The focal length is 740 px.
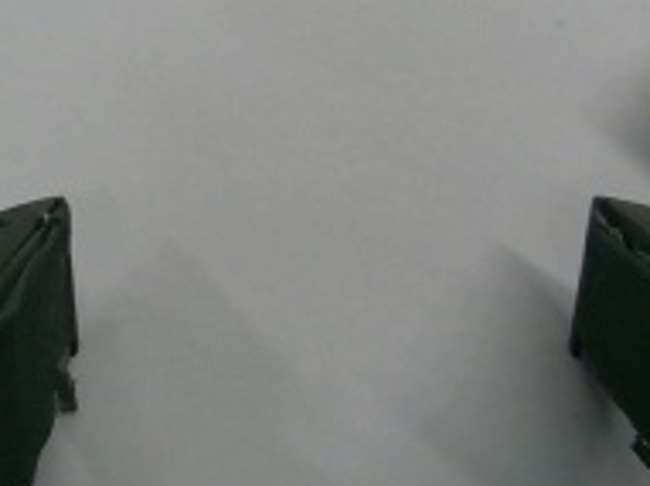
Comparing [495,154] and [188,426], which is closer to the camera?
[188,426]

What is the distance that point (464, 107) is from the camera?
129mm

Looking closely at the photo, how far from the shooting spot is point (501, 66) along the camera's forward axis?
0.438ft

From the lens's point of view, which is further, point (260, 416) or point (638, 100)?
point (638, 100)

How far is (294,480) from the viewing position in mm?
101

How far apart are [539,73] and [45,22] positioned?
0.295 ft

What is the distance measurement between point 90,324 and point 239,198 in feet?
0.099

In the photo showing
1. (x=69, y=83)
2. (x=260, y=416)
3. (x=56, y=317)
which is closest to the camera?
(x=56, y=317)

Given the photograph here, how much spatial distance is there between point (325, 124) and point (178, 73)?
28 mm

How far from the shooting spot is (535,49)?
13.6cm

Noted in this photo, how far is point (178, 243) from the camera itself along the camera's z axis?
114mm

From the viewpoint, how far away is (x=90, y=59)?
12.8cm

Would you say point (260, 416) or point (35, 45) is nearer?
point (260, 416)

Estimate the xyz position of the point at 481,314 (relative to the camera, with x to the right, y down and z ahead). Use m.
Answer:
(0.023, 0.010, 0.113)

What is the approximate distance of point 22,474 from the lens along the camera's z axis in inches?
2.95

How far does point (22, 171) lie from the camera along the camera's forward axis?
4.60 inches

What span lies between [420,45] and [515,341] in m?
0.056

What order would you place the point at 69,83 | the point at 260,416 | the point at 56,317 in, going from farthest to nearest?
1. the point at 69,83
2. the point at 260,416
3. the point at 56,317

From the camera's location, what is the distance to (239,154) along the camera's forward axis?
12.1cm

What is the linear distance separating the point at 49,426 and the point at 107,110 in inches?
2.29

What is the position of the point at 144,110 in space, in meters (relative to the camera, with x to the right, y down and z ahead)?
(-0.031, -0.023, 0.124)

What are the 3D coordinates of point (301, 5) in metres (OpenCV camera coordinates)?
(-0.005, -0.045, 0.137)

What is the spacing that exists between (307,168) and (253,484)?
0.164 feet
